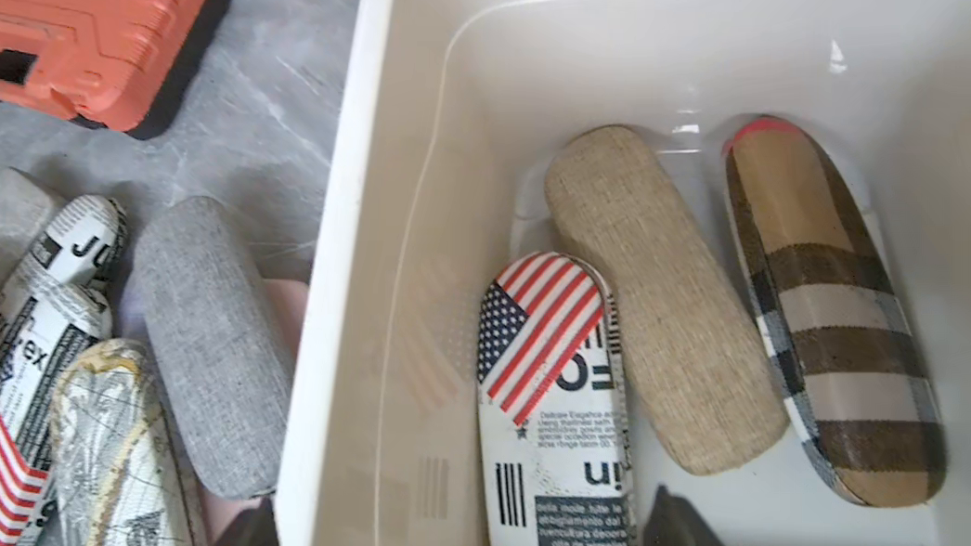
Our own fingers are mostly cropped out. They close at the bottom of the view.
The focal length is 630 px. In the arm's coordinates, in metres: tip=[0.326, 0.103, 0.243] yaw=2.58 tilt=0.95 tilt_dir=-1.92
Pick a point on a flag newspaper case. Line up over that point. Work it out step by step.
Flag newspaper case: at (559, 450)
Going straight down, the gripper lands at: (572, 529)
Error right in the picture ~ -0.003 m
Error up in the picture ~ 0.028 m
Picture right, in the arm's axes = (cos(yaw), sin(yaw)) = (cos(2.58), sin(2.58)) = (-0.846, 0.533)
Picture up, in the arm's axes = (-sin(yaw), cos(yaw)) = (-0.533, -0.846)
Move = error right * picture right + error up * picture up = -0.003 * (-0.846, 0.533) + 0.028 * (-0.533, -0.846) = (-0.012, -0.025) m
New position = tip + move = (0.326, 0.103) + (-0.012, -0.025) = (0.314, 0.078) m
Length of the move = sqrt((-0.012)**2 + (-0.025)**2) = 0.028 m
Lined up to begin with (within 0.02 m)? 0.028 >= 0.02, so no
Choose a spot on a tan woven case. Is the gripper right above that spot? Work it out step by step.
Tan woven case: at (655, 297)
Going straight down, the gripper lands at: (572, 529)
Error right in the picture ~ 0.043 m
Error up in the picture ~ 0.089 m
Picture right, in the arm's axes = (cos(yaw), sin(yaw)) = (cos(2.58), sin(2.58)) = (-0.846, 0.533)
Picture up, in the arm's axes = (-sin(yaw), cos(yaw)) = (-0.533, -0.846)
Move = error right * picture right + error up * picture up = 0.043 * (-0.846, 0.533) + 0.089 * (-0.533, -0.846) = (-0.084, -0.052) m
New position = tip + move = (0.326, 0.103) + (-0.084, -0.052) = (0.242, 0.051) m
Length of the move = sqrt((-0.084)**2 + (-0.052)**2) = 0.099 m
Lined up (within 0.02 m)? 0.099 >= 0.02, so no
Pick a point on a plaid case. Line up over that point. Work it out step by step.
Plaid case: at (828, 307)
Going straight down, the gripper lands at: (572, 529)
Error right in the picture ~ 0.108 m
Error up in the picture ~ 0.075 m
Picture right, in the arm's axes = (cos(yaw), sin(yaw)) = (cos(2.58), sin(2.58)) = (-0.846, 0.533)
Picture up, in the arm's axes = (-sin(yaw), cos(yaw)) = (-0.533, -0.846)
Move = error right * picture right + error up * picture up = 0.108 * (-0.846, 0.533) + 0.075 * (-0.533, -0.846) = (-0.131, -0.006) m
New position = tip + move = (0.326, 0.103) + (-0.131, -0.006) = (0.195, 0.097) m
Length of the move = sqrt((-0.131)**2 + (-0.006)**2) = 0.131 m
Lined up to begin with (within 0.02 m)? 0.131 >= 0.02, so no
